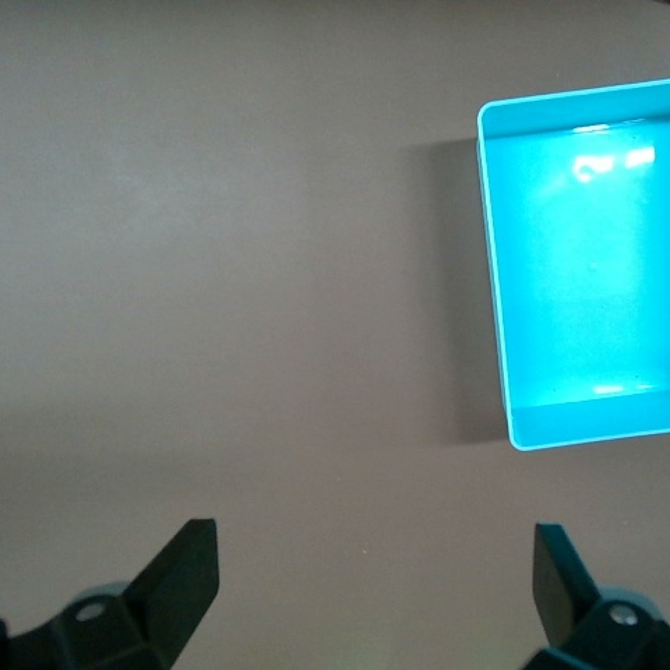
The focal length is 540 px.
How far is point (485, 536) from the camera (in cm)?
64.1
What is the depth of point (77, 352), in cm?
60.5
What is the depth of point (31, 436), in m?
0.621
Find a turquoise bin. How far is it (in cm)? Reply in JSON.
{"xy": [619, 187], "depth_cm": 57.6}
